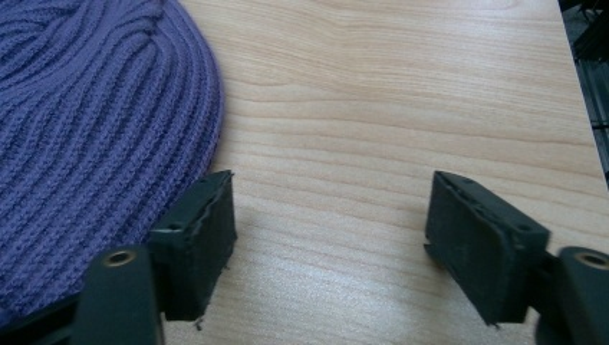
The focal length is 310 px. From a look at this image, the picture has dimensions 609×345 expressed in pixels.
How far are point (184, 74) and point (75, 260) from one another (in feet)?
0.265

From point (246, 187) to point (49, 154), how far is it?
6.3cm

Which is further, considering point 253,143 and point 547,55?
point 547,55

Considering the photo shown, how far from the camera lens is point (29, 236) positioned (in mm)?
88

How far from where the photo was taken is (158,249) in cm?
6.3

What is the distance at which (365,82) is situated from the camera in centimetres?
13.9

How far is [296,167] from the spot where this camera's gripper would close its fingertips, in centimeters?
1.6

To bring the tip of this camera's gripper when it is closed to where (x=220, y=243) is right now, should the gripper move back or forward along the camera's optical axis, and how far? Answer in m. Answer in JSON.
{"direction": "back", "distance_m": 0.034}

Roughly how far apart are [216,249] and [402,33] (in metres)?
0.139

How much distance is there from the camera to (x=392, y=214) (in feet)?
0.354

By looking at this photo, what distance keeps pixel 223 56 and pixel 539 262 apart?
0.142 metres

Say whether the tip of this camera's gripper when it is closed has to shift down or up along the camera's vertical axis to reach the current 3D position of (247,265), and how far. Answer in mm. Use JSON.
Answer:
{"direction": "down", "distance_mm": 21}

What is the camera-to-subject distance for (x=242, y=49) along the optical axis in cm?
15.1

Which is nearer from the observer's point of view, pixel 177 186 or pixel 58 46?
pixel 177 186

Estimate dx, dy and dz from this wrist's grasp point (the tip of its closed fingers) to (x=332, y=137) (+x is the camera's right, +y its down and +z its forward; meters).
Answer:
(0.003, -0.023, 0.012)

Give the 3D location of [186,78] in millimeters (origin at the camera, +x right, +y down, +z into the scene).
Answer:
(-49, -40, 130)

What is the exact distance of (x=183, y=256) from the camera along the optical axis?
62 mm

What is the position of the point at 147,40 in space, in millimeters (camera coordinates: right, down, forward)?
(-65, -55, 130)

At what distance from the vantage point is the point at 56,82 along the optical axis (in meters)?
0.115

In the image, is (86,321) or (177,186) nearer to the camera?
(86,321)

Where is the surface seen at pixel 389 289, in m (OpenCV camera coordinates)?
(0.027, 0.036, 0.095)

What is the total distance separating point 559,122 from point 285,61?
12.0cm

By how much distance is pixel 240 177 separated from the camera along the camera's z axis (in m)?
0.116

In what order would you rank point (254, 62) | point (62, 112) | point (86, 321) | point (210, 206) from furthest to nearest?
point (254, 62), point (62, 112), point (210, 206), point (86, 321)

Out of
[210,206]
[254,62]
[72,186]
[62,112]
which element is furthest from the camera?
[254,62]

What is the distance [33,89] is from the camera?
0.112m

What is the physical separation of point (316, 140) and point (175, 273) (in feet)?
0.249
